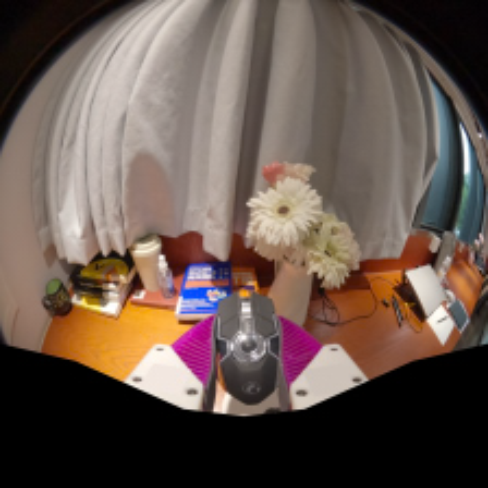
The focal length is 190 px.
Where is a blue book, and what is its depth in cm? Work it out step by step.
Location: (203, 286)
Edges: (181, 290), (232, 290)
Apparent size = 232 - 181 = 51 px
Actual size ~ 14.2 cm
Depth = focal length * actual size / apparent size = 190 * 14.2 / 51 = 52.9 cm
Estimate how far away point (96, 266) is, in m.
0.469
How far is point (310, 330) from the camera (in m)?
0.467
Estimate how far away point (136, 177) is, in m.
0.333
